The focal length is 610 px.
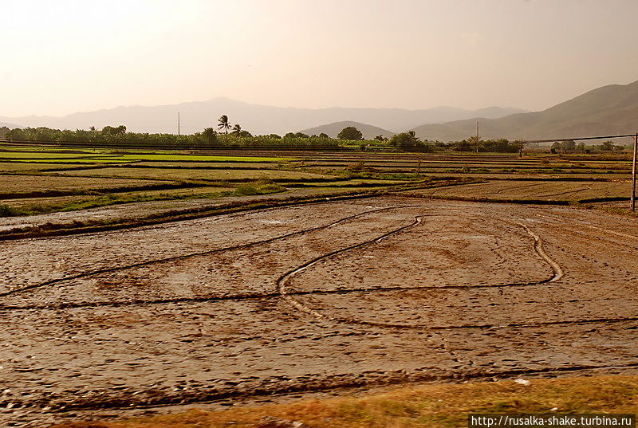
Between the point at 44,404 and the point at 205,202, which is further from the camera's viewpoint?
the point at 205,202

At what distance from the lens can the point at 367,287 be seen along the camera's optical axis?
371 inches

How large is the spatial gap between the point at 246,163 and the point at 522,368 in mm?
39091

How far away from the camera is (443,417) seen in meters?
4.74

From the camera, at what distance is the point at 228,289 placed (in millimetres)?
9258

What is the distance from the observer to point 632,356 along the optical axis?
649cm

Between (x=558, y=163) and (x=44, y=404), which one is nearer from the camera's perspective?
(x=44, y=404)

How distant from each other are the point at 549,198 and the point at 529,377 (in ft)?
63.8

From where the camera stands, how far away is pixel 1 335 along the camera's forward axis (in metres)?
6.96

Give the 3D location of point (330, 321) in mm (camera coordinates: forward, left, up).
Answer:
(7691, -146, -1355)

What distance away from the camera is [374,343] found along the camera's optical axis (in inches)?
271

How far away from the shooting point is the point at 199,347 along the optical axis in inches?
264

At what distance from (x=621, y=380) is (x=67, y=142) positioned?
250 feet

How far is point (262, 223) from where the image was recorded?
16531 millimetres

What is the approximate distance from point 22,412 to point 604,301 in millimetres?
7460

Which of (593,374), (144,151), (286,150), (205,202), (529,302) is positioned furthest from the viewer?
(286,150)

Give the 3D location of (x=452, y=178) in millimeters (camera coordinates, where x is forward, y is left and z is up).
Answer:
(33406, -7304, 1962)

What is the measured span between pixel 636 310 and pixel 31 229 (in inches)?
492

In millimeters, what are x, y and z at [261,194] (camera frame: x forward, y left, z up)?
(24250, 2295, 791)

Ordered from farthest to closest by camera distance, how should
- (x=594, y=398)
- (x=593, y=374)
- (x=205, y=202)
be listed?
(x=205, y=202), (x=593, y=374), (x=594, y=398)

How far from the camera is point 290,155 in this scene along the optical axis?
62531 millimetres

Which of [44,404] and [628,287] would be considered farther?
[628,287]

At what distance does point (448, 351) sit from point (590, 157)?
72.6 metres
